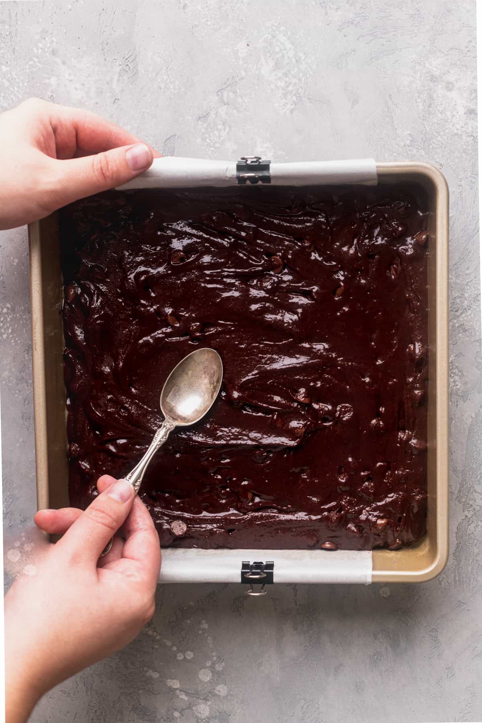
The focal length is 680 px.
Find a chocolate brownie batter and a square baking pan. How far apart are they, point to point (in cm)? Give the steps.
Chocolate brownie batter: pixel (274, 348), depth ≈ 38.8 cm
Square baking pan: pixel (285, 561), depth ≈ 37.0 cm
Offset in the image plane ≈ 11.7 cm
Depth offset = 38.8 - 37.0 = 1.8 cm
Distance = √(offset in the image plane² + depth offset²) = √(11.7² + 1.8²) = 11.8 cm
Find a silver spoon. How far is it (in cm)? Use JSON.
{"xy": [181, 403], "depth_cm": 38.6}
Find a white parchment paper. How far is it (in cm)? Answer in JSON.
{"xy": [227, 173], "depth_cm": 35.9}
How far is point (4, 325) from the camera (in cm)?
40.3
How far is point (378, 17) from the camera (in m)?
0.399
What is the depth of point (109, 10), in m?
0.400
